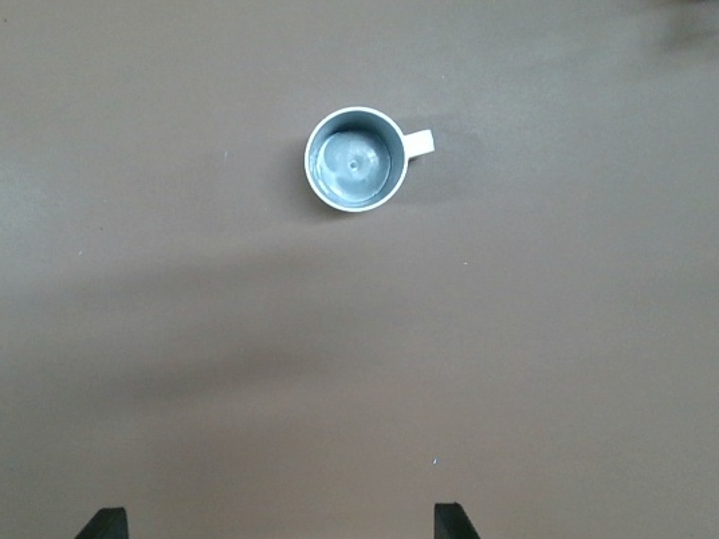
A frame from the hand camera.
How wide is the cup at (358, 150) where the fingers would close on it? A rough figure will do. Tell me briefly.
Looks like 89 mm.
